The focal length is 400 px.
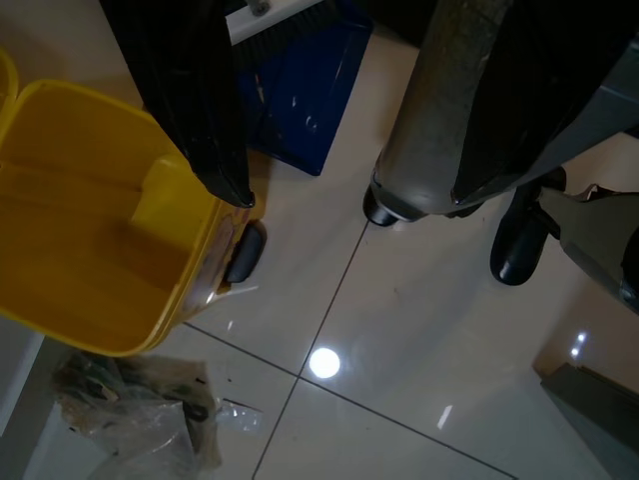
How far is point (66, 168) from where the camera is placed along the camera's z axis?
460 millimetres

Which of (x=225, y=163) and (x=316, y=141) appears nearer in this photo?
(x=225, y=163)

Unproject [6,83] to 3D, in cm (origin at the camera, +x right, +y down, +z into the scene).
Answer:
(-29.4, -15.2, 36.8)

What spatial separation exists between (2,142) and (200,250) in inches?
8.40

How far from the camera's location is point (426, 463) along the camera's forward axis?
66.3cm

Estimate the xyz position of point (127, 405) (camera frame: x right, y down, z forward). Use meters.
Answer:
(-0.297, 0.247, 0.604)

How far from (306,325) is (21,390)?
444 millimetres

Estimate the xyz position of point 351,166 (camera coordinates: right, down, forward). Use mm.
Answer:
(53, -131, 656)

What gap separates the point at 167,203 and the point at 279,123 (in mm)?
225

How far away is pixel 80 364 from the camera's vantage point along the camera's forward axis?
65.7 centimetres

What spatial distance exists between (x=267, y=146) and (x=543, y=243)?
18.36 inches

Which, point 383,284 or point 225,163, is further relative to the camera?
point 383,284

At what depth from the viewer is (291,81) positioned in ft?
2.133

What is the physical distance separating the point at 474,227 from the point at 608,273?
0.951ft

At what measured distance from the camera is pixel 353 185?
0.657 m

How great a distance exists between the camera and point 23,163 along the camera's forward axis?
1.325 ft

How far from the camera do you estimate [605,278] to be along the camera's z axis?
1.219 ft

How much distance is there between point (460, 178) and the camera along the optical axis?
11.1cm

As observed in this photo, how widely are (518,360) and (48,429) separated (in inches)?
32.41

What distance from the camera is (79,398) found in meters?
0.624
